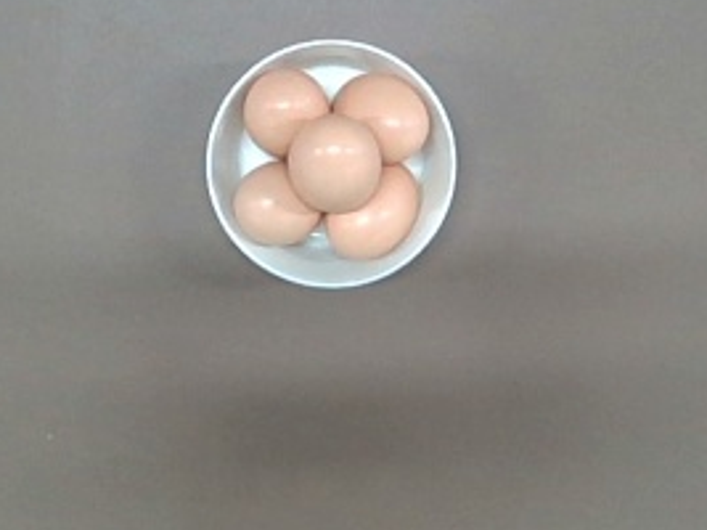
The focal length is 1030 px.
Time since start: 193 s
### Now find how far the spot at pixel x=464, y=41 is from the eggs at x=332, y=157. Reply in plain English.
Around 11cm, point to point.

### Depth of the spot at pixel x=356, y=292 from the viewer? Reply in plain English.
It's about 55cm away.

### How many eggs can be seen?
There are five eggs.

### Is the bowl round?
Yes, it's round.

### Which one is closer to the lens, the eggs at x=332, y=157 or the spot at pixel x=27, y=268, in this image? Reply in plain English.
The eggs at x=332, y=157 is nearer the lens.

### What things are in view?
Eggs, a round bowl and a plain grey surface.

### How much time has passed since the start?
193 seconds have passed since the start.

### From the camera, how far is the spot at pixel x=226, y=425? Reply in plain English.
56cm or so.

